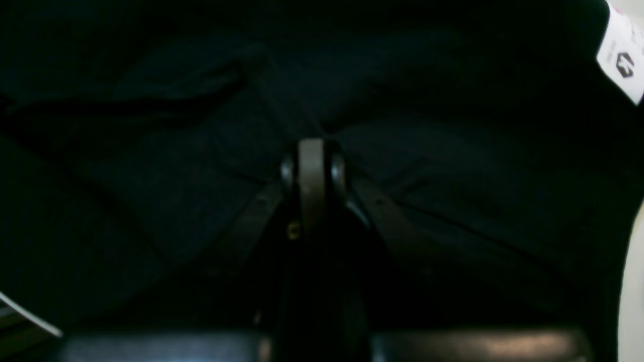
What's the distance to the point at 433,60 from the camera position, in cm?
Approx. 12.7 cm
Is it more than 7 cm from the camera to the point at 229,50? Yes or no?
Yes
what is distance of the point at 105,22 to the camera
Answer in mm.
Approx. 126 mm
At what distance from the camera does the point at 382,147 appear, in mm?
Approx. 127 mm
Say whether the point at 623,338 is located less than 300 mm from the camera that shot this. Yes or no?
Yes
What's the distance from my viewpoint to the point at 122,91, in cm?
Approx. 12.4 cm
